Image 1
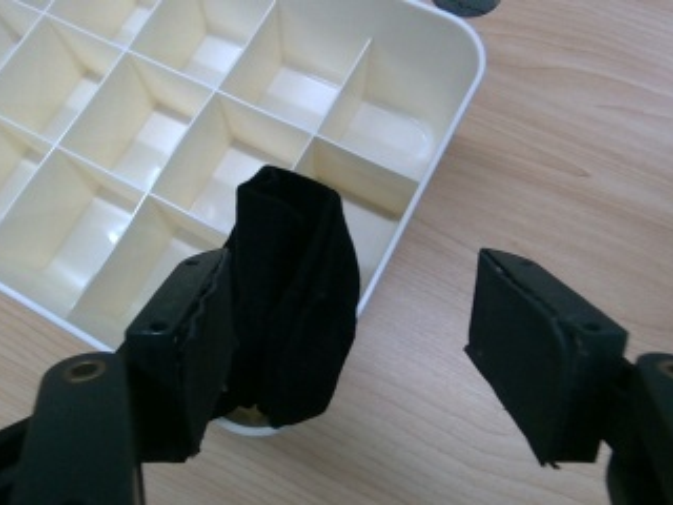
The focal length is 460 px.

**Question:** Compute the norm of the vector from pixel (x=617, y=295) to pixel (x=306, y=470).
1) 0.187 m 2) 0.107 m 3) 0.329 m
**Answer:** 1) 0.187 m

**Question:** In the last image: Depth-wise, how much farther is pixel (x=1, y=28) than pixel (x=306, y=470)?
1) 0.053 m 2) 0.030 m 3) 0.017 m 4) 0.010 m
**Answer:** 1) 0.053 m

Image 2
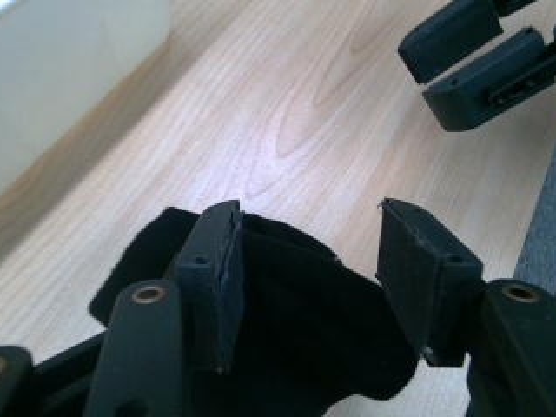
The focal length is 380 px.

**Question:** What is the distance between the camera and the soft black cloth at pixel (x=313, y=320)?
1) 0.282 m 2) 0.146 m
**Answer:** 2) 0.146 m

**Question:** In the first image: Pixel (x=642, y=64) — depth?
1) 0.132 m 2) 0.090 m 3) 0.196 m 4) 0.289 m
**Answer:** 4) 0.289 m

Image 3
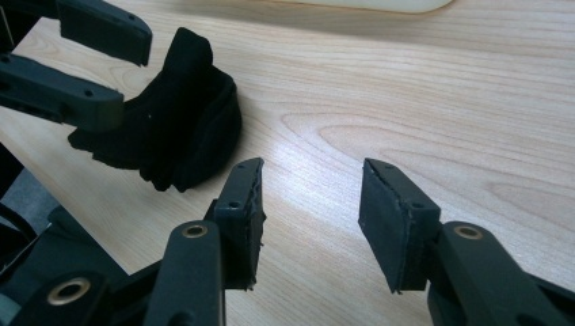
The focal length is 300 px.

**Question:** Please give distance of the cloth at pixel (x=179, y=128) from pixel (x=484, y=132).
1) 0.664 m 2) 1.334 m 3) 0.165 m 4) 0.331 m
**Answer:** 3) 0.165 m

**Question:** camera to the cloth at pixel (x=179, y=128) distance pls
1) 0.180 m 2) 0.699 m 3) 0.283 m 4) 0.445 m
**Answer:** 1) 0.180 m

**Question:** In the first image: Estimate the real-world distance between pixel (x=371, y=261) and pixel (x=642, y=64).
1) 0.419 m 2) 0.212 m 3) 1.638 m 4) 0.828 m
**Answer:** 2) 0.212 m

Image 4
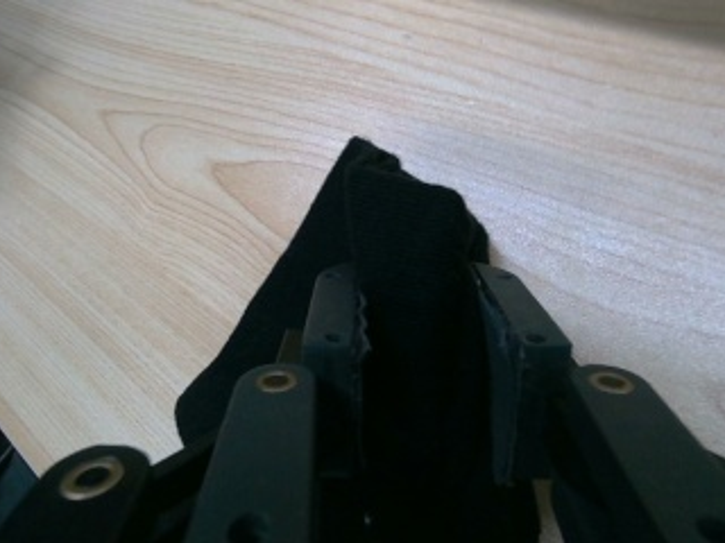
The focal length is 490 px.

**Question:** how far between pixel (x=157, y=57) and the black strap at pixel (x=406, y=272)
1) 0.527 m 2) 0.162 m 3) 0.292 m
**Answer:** 2) 0.162 m

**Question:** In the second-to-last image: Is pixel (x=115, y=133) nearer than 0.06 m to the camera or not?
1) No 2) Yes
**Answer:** 1) No

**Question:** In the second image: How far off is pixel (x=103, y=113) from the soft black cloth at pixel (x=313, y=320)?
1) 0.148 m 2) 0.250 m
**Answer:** 1) 0.148 m

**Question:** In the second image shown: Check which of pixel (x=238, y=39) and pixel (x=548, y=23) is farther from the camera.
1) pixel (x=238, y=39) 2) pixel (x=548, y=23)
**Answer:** 2) pixel (x=548, y=23)

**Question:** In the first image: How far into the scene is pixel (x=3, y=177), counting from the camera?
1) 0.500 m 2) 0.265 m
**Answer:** 2) 0.265 m

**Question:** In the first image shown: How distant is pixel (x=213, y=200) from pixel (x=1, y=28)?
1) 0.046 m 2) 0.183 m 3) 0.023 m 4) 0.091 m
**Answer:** 2) 0.183 m

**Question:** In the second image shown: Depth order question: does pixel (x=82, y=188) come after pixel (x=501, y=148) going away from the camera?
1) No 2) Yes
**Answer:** 1) No

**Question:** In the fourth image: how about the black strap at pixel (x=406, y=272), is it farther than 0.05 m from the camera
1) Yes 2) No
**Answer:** 1) Yes

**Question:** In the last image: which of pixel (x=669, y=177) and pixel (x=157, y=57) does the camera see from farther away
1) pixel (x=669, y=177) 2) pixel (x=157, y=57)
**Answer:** 2) pixel (x=157, y=57)

